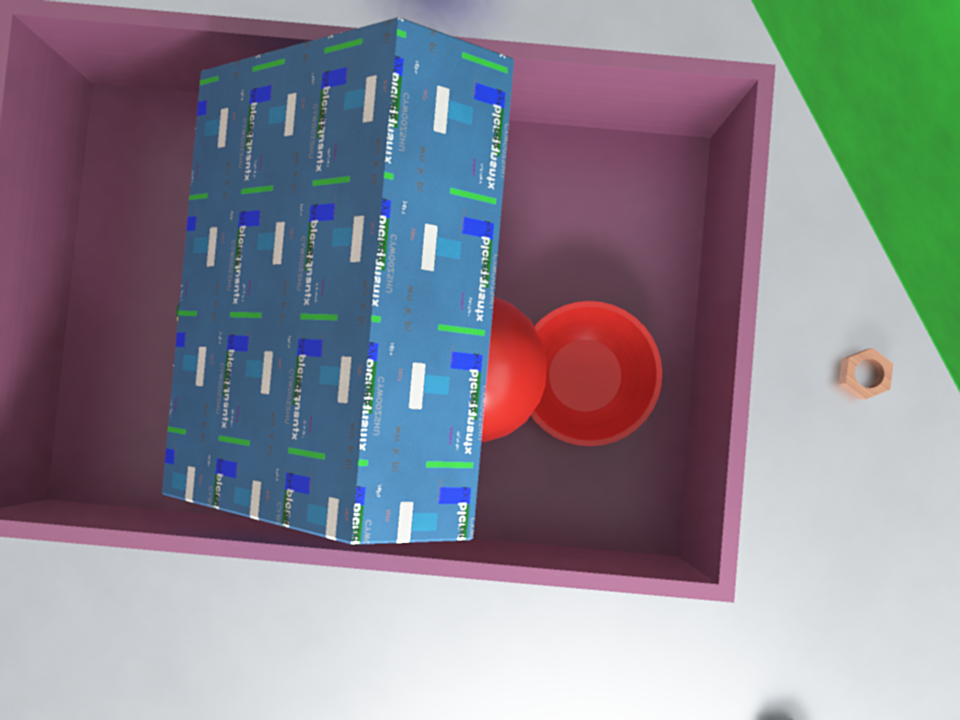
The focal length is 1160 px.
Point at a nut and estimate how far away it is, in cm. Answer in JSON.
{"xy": [881, 374], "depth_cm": 66.9}
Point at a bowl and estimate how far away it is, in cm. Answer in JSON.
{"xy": [596, 374], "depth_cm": 67.1}
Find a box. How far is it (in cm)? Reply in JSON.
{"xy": [341, 285], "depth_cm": 46.6}
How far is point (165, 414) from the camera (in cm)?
67.3
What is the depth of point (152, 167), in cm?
68.1
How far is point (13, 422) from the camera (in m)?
0.613
